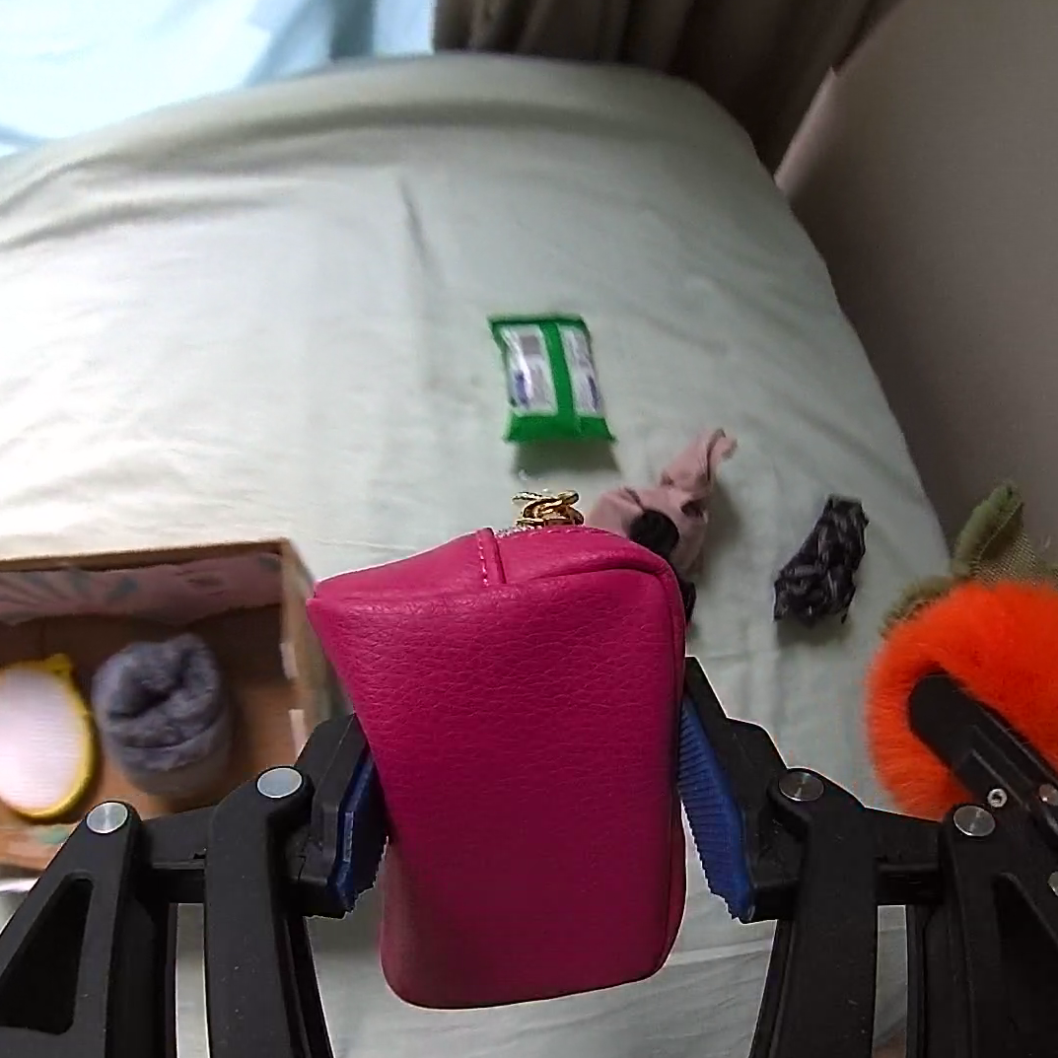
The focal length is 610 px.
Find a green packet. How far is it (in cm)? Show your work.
Location: (550, 382)
Opposite edges: (505, 385), (597, 372)
Apparent span = sqrt((597 - 505)^2 + (385 - 372)^2) = 93 px
Real span ≈ 6.7 cm
Distance = focal length * real span / apparent span = 610 * 6.7 / 93 = 43.9 cm
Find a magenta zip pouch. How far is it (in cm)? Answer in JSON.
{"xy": [524, 751], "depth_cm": 8.3}
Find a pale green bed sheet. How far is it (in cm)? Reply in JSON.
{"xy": [198, 357], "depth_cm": 40.1}
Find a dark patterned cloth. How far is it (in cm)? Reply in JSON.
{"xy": [824, 564], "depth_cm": 38.4}
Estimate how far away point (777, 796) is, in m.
0.072
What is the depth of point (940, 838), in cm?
6.0
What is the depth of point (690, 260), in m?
0.507
